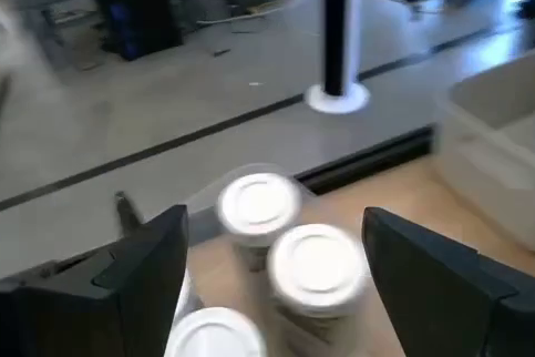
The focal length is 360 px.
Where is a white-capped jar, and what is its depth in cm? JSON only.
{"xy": [318, 268], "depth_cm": 16.6}
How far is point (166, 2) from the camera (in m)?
2.299
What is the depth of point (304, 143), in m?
1.618
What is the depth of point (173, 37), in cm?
245.3
